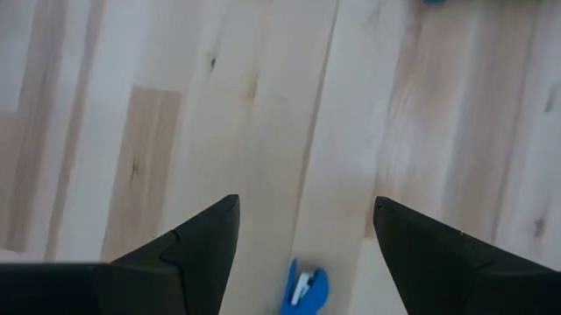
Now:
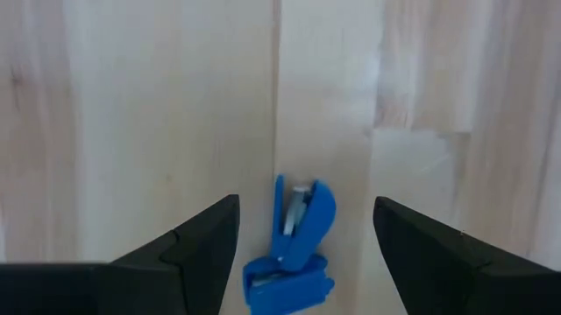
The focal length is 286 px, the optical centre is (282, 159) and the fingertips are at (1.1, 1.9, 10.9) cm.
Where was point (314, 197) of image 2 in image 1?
[316, 281]
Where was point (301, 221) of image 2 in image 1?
[304, 296]
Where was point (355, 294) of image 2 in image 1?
out of view
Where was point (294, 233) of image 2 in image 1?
[298, 303]
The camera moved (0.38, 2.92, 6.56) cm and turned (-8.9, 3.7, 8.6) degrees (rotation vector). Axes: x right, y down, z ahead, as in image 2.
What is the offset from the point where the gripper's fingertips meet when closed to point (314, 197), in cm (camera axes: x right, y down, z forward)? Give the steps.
Same point in image 1: (316, 281)
Lens distortion: small, but the parallax is too slight for a reliable depth
Depth by eye: about 12.0 cm
Right of the camera = (x - centre x) * depth / focal length = (314 - 282) * 12.0 / 286 = 1.3 cm
Down from the camera = (y - centre y) * depth / focal length = (197 - 159) * 12.0 / 286 = 1.6 cm
From the fingertips = (right, down, depth) - fingertips = (1.3, 1.6, 12.0) - (1.1, 1.9, 10.9) = (0.2, -0.3, 1.1) cm
Between the fingers? maybe
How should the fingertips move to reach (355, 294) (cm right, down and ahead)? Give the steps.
Same point in image 1: out of view, so can't triangulate
Depth by eye: about 13.9 cm
Right of the camera = (x - centre x) * depth / focal length = (355 - 282) * 13.9 / 286 = 3.5 cm
Down from the camera = (y - centre y) * depth / focal length = (294 - 159) * 13.9 / 286 = 6.6 cm
From the fingertips = (right, down, depth) - fingertips = (3.5, 6.6, 13.9) - (1.1, 1.9, 10.9) = (2.4, 4.7, 3.0) cm
Between the fingers? no
